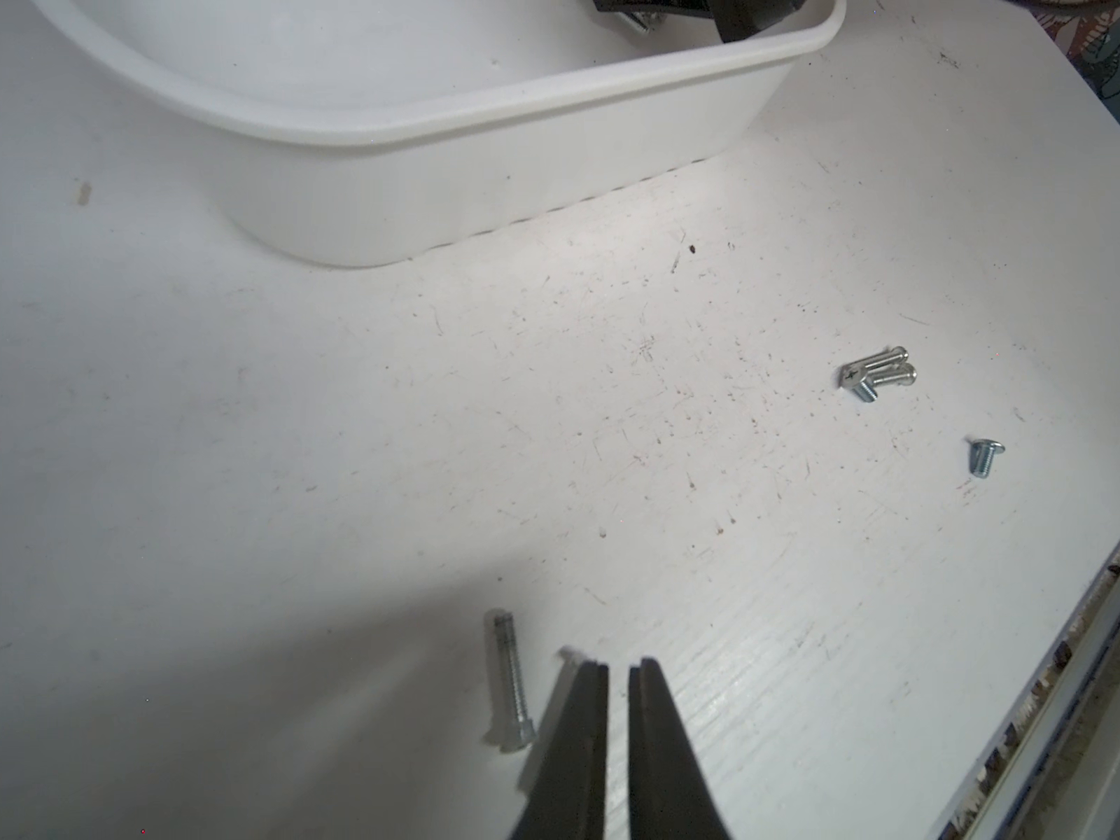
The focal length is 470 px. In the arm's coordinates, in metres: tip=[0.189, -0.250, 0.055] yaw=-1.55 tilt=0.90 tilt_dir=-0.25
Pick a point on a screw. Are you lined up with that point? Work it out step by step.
Screw: pixel (519, 736)
Going straight down, the gripper lands at: (568, 658)
Gap right in the picture ≈ -0.012 m
Gap up in the picture ≈ -0.017 m
Picture right, in the arm's axes = (cos(yaw), sin(yaw)) = (cos(-1.55), sin(-1.55)) = (0.021, -1.000)
Picture up, in the arm's axes = (-sin(yaw), cos(yaw)) = (1.000, 0.021)
Move = gap right × picture right + gap up × picture up = -0.012 × (0.021, -1.000) + (-0.017) × (1.000, 0.021) = (-0.017, 0.012) m
New position = tip + move = (0.189, -0.250) + (-0.017, 0.012) = (0.172, -0.238) m
Length of the move = √((-0.017)² + 0.012²) = 0.021 m
Lined up (within 0.02 m)? 0.021 ≥ 0.02, so no
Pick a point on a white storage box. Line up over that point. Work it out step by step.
White storage box: pixel (407, 124)
Going straight down, the gripper lands at: (568, 658)
Gap right in the picture ≈ -0.054 m
Gap up in the picture ≈ 0.101 m
Picture right, in the arm's axes = (cos(yaw), sin(yaw)) = (cos(-1.55), sin(-1.55)) = (0.021, -1.000)
Picture up, in the arm's axes = (-sin(yaw), cos(yaw)) = (1.000, 0.021)
Move = gap right × picture right + gap up × picture up = -0.054 × (0.021, -1.000) + 0.101 × (1.000, 0.021) = (0.100, 0.056) m
New position = tip + move = (0.189, -0.250) + (0.100, 0.056) = (0.289, -0.194) m
Length of the move = √(0.100² + 0.056²) = 0.115 m
Lined up to begin with (within 0.02 m)? 0.115 ≥ 0.02, so no
